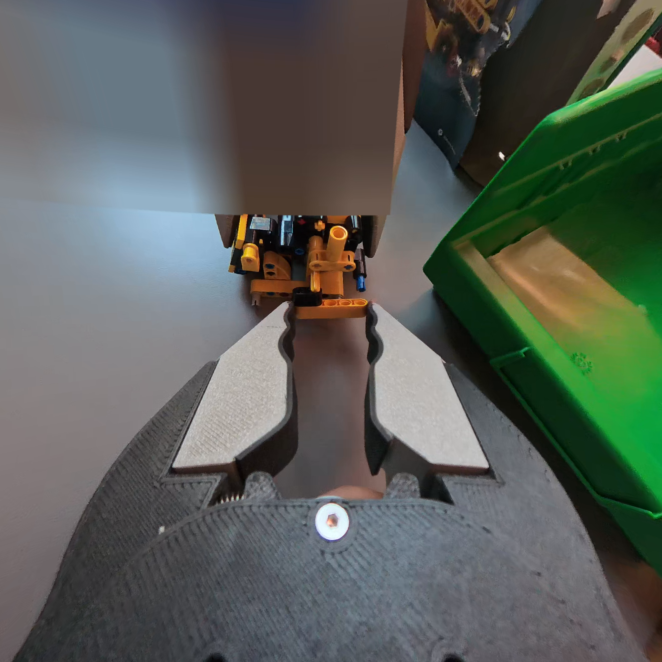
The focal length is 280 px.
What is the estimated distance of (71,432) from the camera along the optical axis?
132 millimetres

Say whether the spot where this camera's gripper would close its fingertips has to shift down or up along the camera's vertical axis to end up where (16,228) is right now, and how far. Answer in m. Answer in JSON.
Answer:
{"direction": "up", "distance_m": 0.045}

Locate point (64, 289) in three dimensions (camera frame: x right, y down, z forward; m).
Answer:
(-0.147, -0.023, 0.153)

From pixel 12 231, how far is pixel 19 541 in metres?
0.16

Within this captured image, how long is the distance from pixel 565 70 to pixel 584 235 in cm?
11.9

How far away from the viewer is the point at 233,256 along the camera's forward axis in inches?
5.63

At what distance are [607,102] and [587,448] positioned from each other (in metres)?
0.14

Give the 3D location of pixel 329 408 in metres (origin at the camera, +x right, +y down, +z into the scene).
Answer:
(-0.001, 0.042, 0.152)

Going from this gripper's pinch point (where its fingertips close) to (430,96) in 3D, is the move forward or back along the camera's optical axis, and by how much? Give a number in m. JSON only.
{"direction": "forward", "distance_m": 0.066}

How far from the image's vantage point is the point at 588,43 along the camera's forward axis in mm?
143

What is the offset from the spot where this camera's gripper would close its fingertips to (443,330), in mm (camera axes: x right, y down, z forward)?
(72, 14, 25)

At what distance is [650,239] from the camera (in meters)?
0.23

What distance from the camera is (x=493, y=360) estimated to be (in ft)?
0.46

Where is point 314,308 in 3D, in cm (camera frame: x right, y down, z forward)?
(-0.9, -1.2, 14.6)

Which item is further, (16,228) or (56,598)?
(16,228)

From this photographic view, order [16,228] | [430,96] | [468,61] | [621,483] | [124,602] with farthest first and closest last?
1. [430,96]
2. [468,61]
3. [16,228]
4. [621,483]
5. [124,602]

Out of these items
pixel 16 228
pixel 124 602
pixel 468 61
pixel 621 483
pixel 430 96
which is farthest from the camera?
pixel 430 96

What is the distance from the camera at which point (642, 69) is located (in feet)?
1.07

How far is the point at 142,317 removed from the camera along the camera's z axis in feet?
0.51

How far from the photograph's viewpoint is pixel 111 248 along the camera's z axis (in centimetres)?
16.4

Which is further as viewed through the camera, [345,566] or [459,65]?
[459,65]

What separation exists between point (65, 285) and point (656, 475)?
0.29 meters

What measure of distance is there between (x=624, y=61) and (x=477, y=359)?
0.546ft

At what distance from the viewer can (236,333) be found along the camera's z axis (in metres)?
0.16

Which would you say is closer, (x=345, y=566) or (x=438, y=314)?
(x=345, y=566)

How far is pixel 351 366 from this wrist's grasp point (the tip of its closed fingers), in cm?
3.8
